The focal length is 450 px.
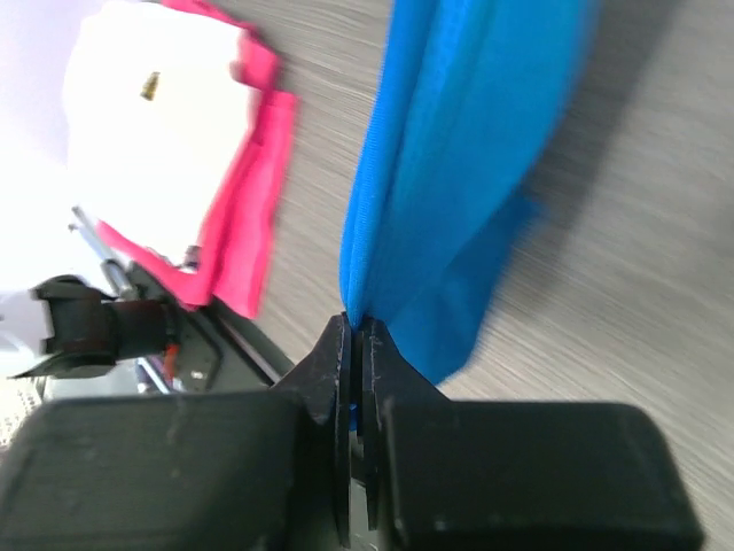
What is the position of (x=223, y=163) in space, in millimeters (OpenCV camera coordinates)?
(-128, -98, 394)

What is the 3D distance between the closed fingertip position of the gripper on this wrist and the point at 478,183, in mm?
66

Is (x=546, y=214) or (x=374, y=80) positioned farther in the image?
(x=374, y=80)

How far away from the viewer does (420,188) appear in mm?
143

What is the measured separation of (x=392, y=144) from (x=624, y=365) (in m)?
0.190

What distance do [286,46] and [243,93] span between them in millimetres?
61

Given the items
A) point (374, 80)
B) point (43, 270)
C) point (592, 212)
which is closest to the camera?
point (592, 212)

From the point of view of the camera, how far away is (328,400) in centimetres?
8.0

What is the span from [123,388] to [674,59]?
643 mm

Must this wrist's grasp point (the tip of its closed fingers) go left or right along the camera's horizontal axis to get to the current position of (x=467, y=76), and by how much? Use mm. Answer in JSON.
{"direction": "right", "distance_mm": 33}

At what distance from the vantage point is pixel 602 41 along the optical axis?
0.790ft

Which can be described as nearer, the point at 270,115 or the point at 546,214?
the point at 546,214

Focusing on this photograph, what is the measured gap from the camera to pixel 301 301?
385 mm

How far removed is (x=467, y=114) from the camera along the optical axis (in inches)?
5.68

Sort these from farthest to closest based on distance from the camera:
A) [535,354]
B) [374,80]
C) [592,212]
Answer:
[374,80] > [535,354] > [592,212]

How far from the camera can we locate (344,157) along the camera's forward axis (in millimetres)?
353

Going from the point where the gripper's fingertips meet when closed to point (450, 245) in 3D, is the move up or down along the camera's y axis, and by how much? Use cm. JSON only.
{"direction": "up", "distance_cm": 2.9}

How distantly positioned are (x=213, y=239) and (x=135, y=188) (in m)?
0.115

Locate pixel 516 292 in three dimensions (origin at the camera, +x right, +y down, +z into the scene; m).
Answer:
(0.090, 0.010, 0.273)

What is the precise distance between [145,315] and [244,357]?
0.410 feet

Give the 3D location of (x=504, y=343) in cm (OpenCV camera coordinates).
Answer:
(8.4, 4.3, 27.9)

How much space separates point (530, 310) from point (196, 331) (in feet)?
1.118

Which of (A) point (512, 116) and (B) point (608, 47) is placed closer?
(A) point (512, 116)

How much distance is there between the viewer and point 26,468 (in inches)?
1.21

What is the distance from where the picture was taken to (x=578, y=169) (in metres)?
0.250

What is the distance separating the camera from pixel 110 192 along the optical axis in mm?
489

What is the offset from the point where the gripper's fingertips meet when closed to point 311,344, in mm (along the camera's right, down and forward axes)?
(-46, 41, 230)
